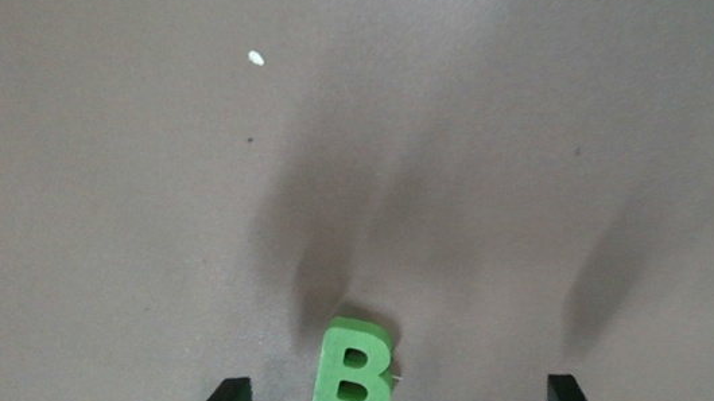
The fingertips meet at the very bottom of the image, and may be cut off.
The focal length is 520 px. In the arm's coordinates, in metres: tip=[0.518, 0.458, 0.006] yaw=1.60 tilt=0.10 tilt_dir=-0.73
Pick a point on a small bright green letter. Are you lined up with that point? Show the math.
Small bright green letter: pixel (354, 380)
Going straight down, the gripper lands at: (403, 369)
Offset right in the image: about -0.015 m
Offset up in the image: about 0.000 m
Image right, in the arm's axes = (cos(yaw), sin(yaw)) = (cos(1.60), sin(1.60)) = (-0.029, 1.000)
Image up, in the arm's axes = (-sin(yaw), cos(yaw)) = (-1.000, -0.029)
Move = offset right * image right + offset up * image up = -0.015 * (-0.029, 1.000) + 0.000 * (-1.000, -0.029) = (0.000, -0.015) m
Goal = tip + move = (0.518, 0.458) + (0.000, -0.015) = (0.518, 0.443) m
Length of the move = sqrt(0.000^2 + (-0.015)^2) = 0.015 m
Lined up (within 0.02 m)? 0.015 < 0.02, so yes
